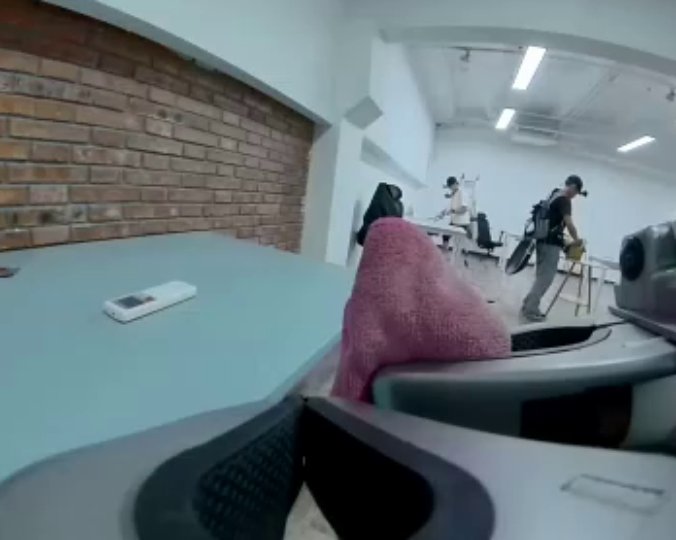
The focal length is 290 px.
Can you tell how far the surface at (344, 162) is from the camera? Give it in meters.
1.832 m

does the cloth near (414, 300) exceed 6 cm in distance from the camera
Yes

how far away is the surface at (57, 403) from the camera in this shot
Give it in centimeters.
19.6 cm

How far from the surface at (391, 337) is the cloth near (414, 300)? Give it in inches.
0.7 in

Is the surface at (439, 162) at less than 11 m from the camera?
Yes

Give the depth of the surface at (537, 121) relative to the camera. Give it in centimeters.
417.3 cm

